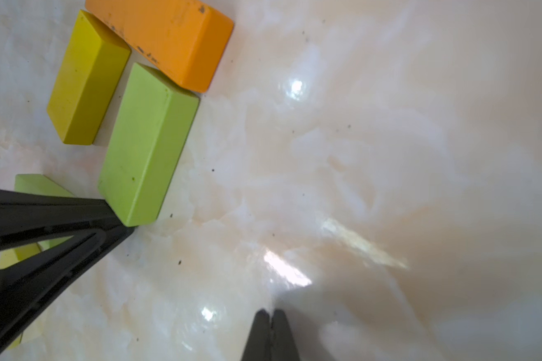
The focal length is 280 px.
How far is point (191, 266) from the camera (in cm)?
12.1
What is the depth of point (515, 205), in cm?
6.5
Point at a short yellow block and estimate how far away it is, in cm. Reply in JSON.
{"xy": [98, 51], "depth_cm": 13.1}
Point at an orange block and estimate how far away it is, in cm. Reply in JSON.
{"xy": [174, 29], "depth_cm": 10.3}
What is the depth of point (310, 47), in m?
0.091
